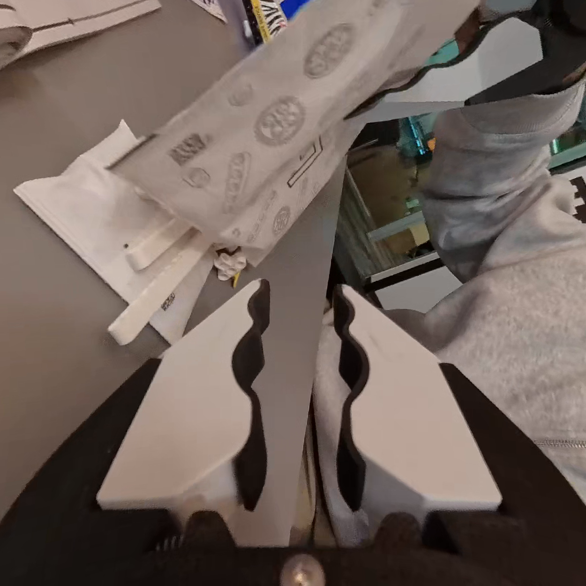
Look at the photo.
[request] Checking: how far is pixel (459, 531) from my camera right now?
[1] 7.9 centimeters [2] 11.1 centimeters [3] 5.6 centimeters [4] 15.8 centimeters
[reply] 3
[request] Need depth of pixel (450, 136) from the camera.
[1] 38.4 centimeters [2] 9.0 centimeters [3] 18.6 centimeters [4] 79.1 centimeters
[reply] 1
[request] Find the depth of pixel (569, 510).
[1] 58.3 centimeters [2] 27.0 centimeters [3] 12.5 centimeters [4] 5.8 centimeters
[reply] 4
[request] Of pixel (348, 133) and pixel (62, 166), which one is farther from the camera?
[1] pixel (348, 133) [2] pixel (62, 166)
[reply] 1
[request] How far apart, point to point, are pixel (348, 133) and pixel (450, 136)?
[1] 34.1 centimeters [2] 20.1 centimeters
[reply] 2
